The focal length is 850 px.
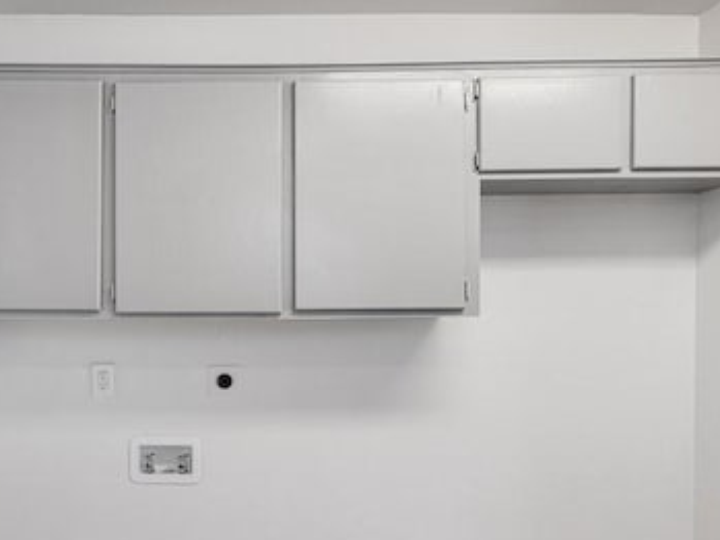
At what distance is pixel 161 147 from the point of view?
2.60 metres

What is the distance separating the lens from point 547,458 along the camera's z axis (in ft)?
10.3

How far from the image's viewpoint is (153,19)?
10.0 ft

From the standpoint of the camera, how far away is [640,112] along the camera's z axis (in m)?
2.78

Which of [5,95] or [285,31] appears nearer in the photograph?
[5,95]

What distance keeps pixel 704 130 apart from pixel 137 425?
209cm

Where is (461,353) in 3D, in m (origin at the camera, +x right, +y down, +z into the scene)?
(0.36, 0.30, 3.12)

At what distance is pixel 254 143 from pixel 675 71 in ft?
4.31

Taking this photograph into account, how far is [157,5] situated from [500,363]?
5.72 ft

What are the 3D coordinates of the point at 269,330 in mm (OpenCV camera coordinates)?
(-326, 219, 3025)

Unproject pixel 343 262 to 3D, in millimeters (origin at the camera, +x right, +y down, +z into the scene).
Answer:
(-55, -20, 2657)

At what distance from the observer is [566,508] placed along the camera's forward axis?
313 cm

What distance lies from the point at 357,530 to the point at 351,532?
0.08 feet

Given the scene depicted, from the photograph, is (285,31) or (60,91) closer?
(60,91)

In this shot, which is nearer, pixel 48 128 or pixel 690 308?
pixel 48 128

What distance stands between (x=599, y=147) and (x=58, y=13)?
1.89 metres

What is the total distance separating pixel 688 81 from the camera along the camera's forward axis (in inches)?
110

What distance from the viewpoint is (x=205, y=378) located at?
299cm

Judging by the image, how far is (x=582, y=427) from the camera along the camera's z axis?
3152 millimetres

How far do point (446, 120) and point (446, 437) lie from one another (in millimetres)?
1132

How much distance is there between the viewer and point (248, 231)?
263 cm
